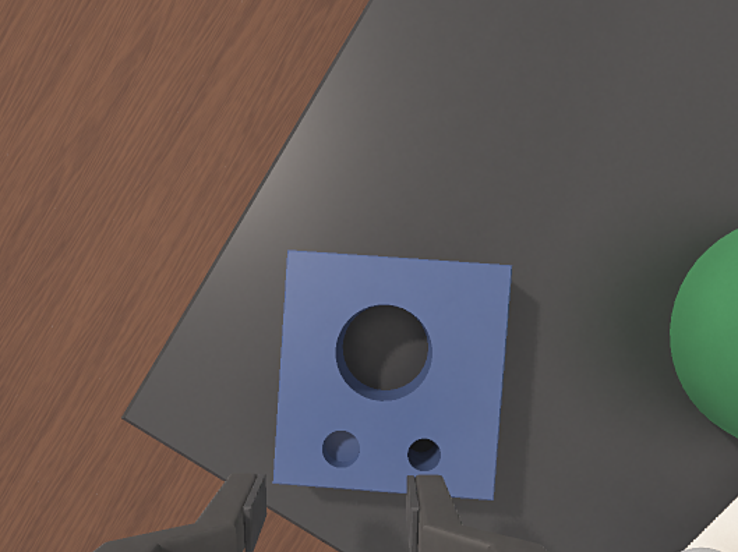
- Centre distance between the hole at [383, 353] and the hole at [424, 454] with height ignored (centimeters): 3.8 cm
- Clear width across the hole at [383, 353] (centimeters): 3.3 cm
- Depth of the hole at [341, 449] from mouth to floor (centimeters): 0.8 cm
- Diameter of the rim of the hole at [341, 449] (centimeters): 1.3 cm
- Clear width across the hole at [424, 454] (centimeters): 1.1 cm
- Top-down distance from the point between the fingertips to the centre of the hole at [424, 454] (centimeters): 2.7 cm
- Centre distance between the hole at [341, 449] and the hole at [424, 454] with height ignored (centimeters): 2.9 cm
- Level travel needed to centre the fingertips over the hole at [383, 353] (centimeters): 4.0 cm
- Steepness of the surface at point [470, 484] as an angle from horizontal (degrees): 0 degrees
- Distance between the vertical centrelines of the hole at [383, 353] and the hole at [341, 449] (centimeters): 3.6 cm
